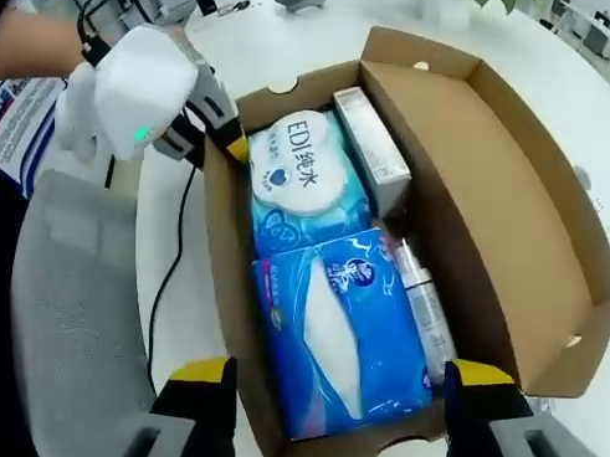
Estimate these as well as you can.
How far is the blue tissue pack at (338, 327) located from point (198, 313)? I need it in millimetres. Digits only.
157
Is the distance from the camera to the blue tissue pack at (338, 327) greater than the distance to point (144, 405)? True or false?
False
Let me know the depth of point (437, 369). I need it in millimetres. Digits only.
147
From this vantage point, how far off is the open shoe box at (537, 253)? I need it in millimetres. Digits only.
131
Seen from the camera, which is farther off, point (532, 270) or point (404, 132)?
point (404, 132)
